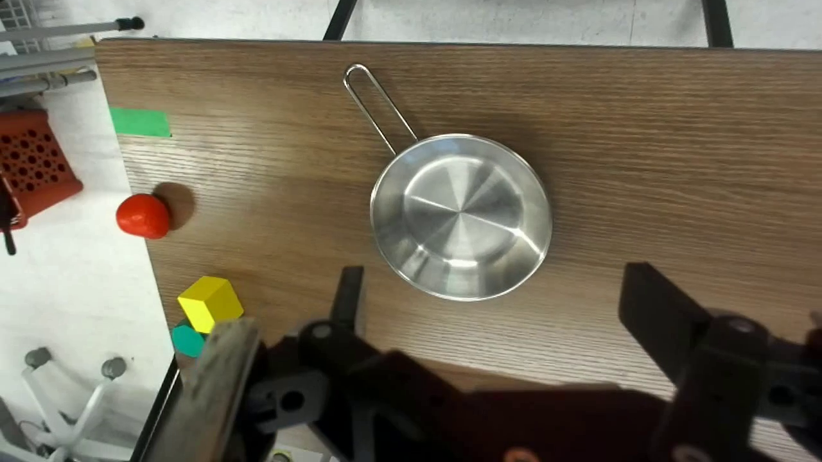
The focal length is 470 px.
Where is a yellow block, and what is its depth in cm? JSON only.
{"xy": [209, 302], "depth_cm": 43.9}
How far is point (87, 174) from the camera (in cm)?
131.7
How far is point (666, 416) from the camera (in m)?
0.078
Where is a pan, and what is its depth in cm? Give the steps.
Location: (460, 207)
Edge pixels: (388, 263), (462, 134)
Span in pixels = sqrt((462 - 388)^2 + (263 - 134)^2) = 149 px
Physical span: about 12.0 cm
Distance = focal length * physical span / span in pixels = 470 * 12.0 / 149 = 37.9 cm
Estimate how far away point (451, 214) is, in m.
0.372
